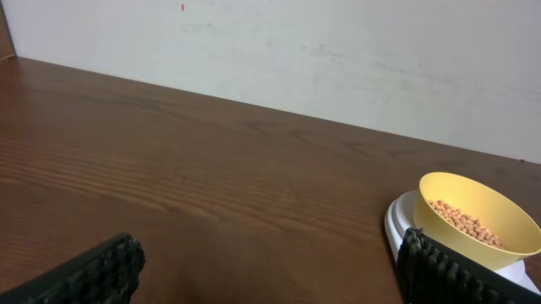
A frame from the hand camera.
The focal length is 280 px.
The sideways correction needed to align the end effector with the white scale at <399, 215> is 15 centimetres right.
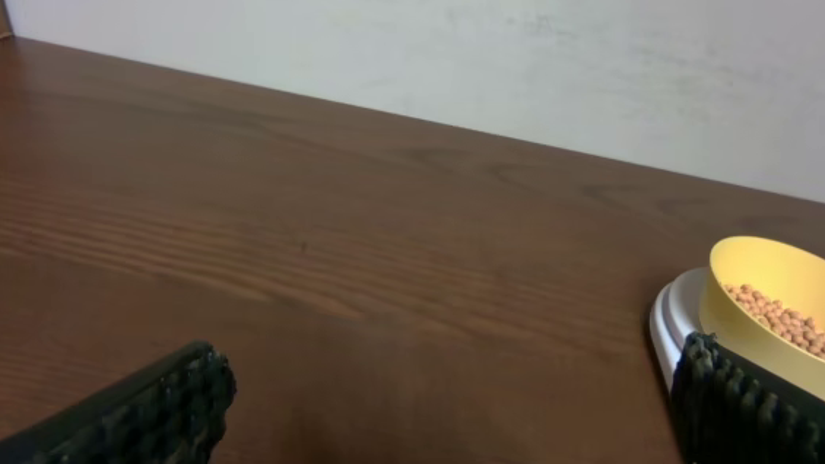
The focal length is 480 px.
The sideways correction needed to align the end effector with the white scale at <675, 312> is 15 centimetres right.
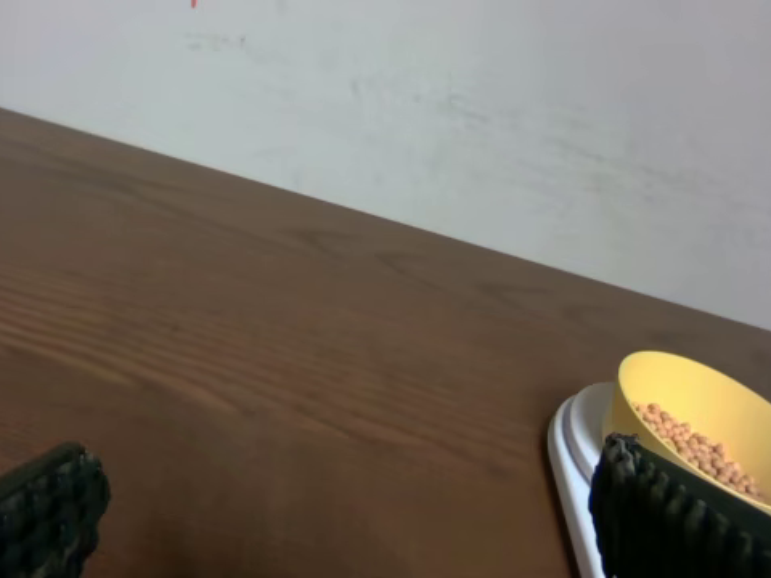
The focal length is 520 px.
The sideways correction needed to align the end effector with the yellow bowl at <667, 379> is 21 centimetres right.
